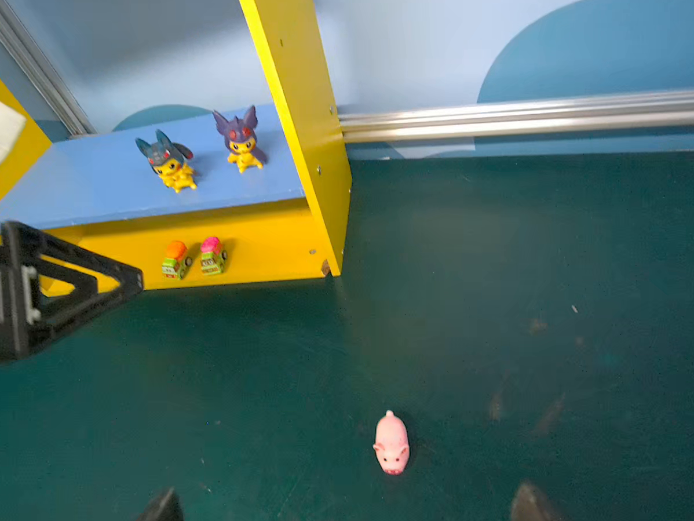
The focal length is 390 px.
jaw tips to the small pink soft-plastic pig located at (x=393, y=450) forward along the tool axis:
20 cm
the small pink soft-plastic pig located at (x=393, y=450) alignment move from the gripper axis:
right by 5 cm, then down by 20 cm
